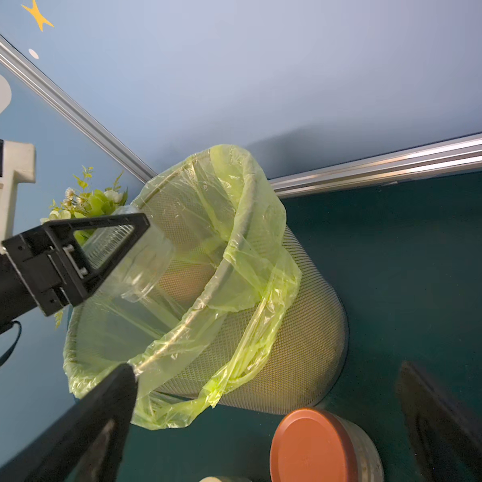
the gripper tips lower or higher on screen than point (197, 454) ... Higher.
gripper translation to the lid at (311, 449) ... 4.8 centimetres right / 20.3 centimetres down / 7.9 centimetres forward.
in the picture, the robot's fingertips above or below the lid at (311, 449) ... Above.
